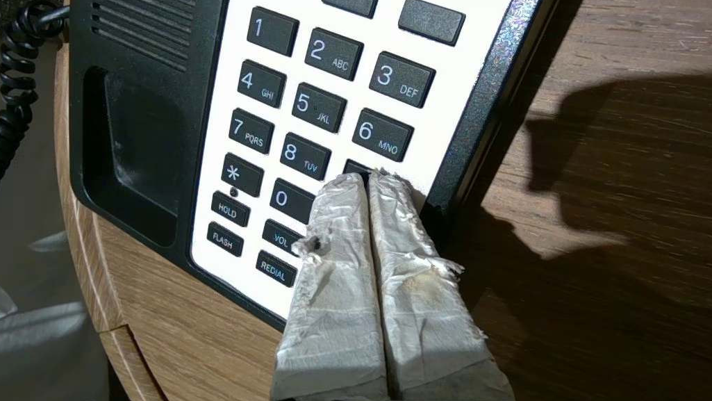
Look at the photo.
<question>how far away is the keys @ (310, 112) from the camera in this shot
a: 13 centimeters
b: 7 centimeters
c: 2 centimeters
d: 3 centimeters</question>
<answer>a: 13 centimeters</answer>
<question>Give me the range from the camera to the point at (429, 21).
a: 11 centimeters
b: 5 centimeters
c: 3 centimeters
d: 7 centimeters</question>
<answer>a: 11 centimeters</answer>
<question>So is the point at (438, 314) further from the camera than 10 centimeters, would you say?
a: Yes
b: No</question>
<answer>b: No</answer>
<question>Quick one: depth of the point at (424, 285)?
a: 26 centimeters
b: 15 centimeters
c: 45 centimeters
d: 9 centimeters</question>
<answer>d: 9 centimeters</answer>
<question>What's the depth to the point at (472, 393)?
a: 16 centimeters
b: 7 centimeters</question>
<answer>b: 7 centimeters</answer>
